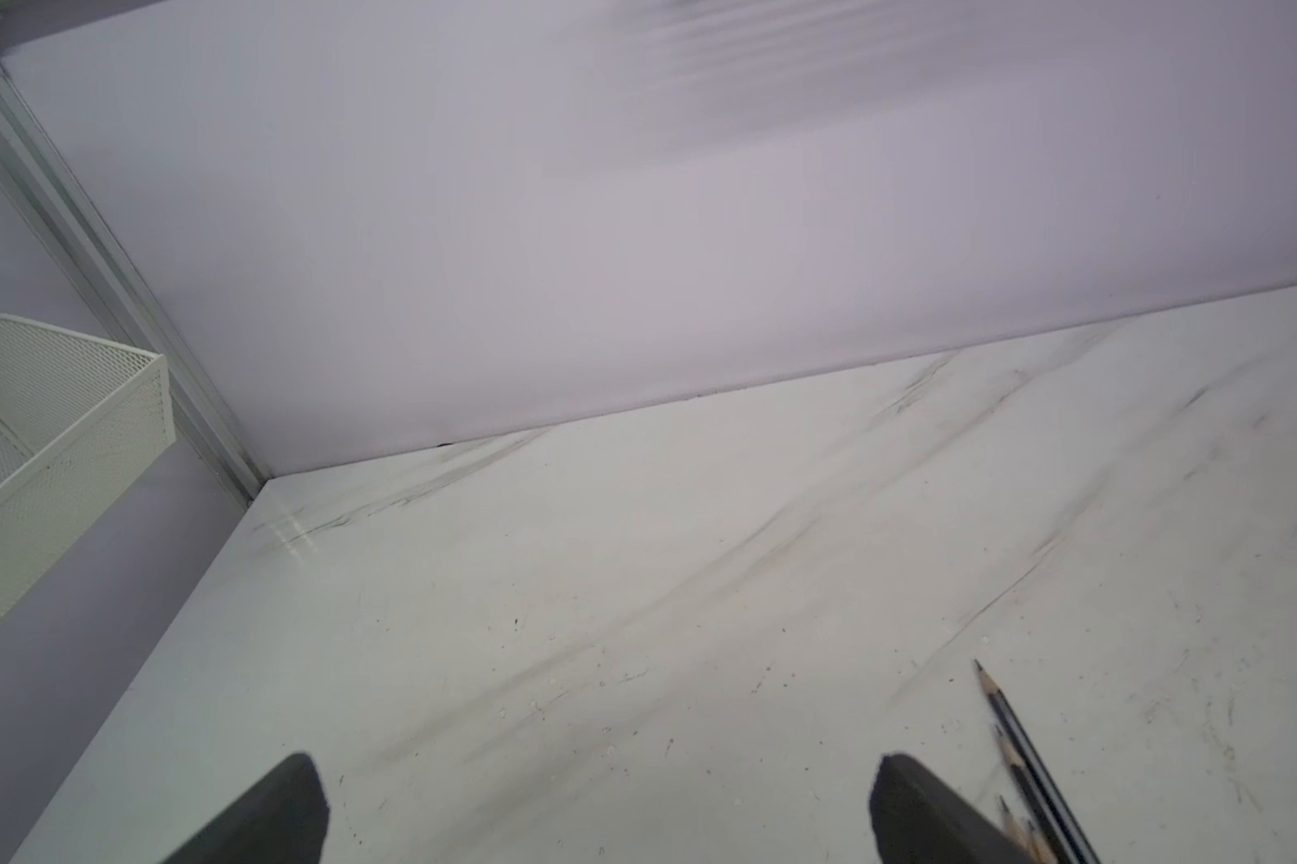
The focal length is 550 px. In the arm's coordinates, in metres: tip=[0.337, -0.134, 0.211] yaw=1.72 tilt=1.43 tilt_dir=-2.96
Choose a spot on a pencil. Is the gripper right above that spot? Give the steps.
Pencil: at (1074, 852)
Spot straight below the gripper: below the picture
Offset right in the picture ≈ 0.160 m
Offset up in the picture ≈ 0.052 m
Picture right, in the arm's axes = (cos(yaw), sin(yaw)) = (cos(1.72), sin(1.72)) = (-0.149, 0.989)
Picture up, in the arm's axes = (-sin(yaw), cos(yaw)) = (-0.989, -0.149)
Move = offset right × picture right + offset up × picture up = 0.160 × (-0.149, 0.989) + 0.052 × (-0.989, -0.149) = (-0.075, 0.150) m
Goal = tip + move = (0.337, -0.134) + (-0.075, 0.150) = (0.262, 0.016) m
Distance to move = √((-0.075)² + 0.150²) = 0.168 m
Lined up (within 0.02 m)? 0.168 ≥ 0.02, so no
